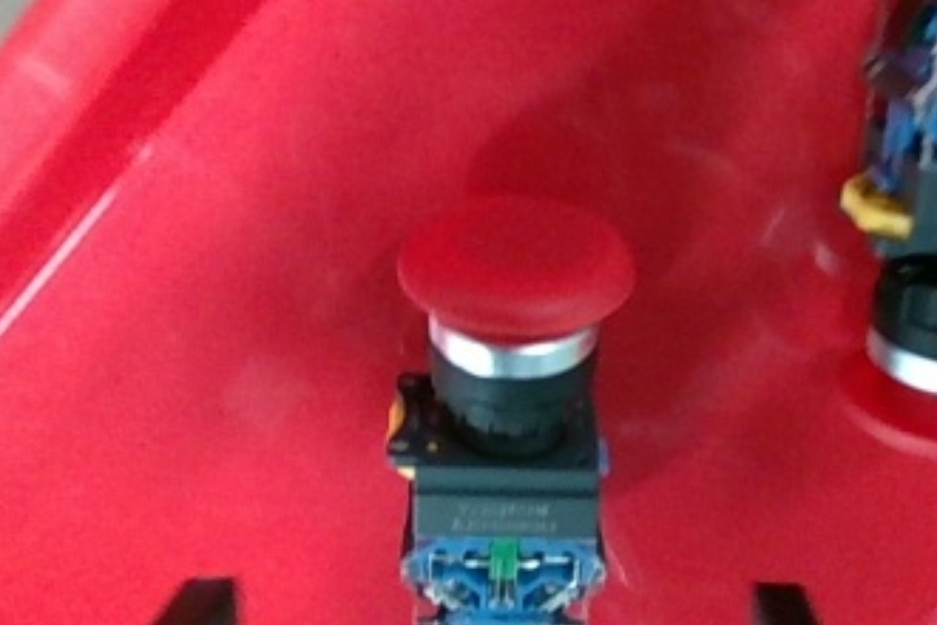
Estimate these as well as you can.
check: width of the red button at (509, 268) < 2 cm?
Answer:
no
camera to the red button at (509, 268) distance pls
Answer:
~17.3 cm
